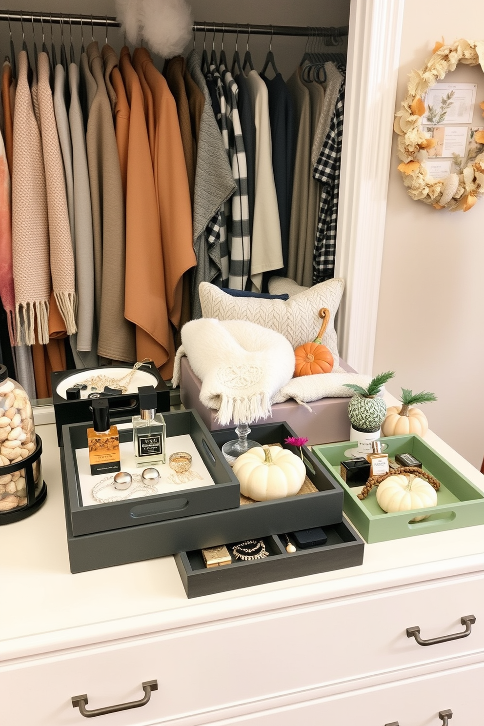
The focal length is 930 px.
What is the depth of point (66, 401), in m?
1.809
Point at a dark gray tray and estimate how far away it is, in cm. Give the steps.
Position in the image: (211, 521)
Opposite edges: (70, 556), (339, 486)
Apparent size = sqrt((339 - 70)**2 + (556 - 486)**2) = 278 px
Real size ~ 46.8 cm
Distance from the camera = focal length * real size / apparent size = 930 * 46.8 / 278 = 156.6 cm
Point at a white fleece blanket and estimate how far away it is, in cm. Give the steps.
Position in the image: (251, 370)
Opposite edges: (177, 351), (350, 396)
Apparent size = sqrt((350 - 177)**2 + (396 - 351)**2) = 179 px
Real size ~ 35.2 cm
Distance from the camera = focal length * real size / apparent size = 930 * 35.2 / 179 = 182.9 cm
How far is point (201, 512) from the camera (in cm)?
155.0
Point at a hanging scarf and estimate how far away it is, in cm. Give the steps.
Position in the image: (29, 218)
Opposite edges: (22, 50), (31, 344)
Apparent size = sqrt((31 - 22)**2 + (344 - 50)**2) = 294 px
Real size ~ 68.1 cm
Distance from the camera = focal length * real size / apparent size = 930 * 68.1 / 294 = 215.4 cm
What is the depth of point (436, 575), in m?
1.564
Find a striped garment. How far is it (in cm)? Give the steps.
Position in the image: (240, 180)
Opposite edges: (225, 67), (242, 289)
Apparent size = sqrt((242 - 225)**2 + (289 - 67)**2) = 223 px
Real size ~ 55.2 cm
Distance from the camera = focal length * real size / apparent size = 930 * 55.2 / 223 = 230.2 cm
